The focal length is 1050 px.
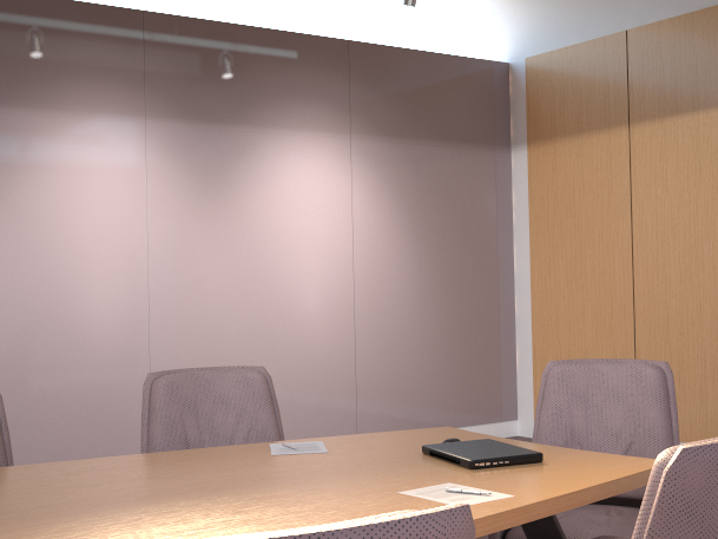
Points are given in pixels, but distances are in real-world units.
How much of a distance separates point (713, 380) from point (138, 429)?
3744 millimetres

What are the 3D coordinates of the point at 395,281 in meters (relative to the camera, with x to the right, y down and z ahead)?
(0.27, 0.09, 7.80)

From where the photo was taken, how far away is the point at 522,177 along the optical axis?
8.36 metres

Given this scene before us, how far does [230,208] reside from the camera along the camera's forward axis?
7073 mm

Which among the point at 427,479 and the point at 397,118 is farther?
the point at 397,118

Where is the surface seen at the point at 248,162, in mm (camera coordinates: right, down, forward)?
(-749, -729, 7154)

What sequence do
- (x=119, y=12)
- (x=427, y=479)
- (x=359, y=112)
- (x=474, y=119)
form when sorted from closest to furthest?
1. (x=427, y=479)
2. (x=119, y=12)
3. (x=359, y=112)
4. (x=474, y=119)

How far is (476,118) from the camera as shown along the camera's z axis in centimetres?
827

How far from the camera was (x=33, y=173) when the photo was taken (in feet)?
20.9

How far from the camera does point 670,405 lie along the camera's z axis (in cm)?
367

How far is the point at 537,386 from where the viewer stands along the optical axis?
8.23 meters

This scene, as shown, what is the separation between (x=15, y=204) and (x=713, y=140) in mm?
4413

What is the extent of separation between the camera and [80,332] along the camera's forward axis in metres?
6.50

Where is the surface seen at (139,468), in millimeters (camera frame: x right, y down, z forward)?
(-611, 557, 2965)

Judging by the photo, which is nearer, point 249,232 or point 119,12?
point 119,12

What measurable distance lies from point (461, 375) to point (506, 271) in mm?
940

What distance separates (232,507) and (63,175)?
448cm

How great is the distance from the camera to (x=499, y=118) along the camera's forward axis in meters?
8.41

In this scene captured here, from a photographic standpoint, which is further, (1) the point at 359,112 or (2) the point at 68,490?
(1) the point at 359,112

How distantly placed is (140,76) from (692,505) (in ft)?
18.2

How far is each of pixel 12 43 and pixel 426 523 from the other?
223 inches

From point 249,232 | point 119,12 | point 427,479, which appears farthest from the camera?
point 249,232

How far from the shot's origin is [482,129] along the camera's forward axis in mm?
8305
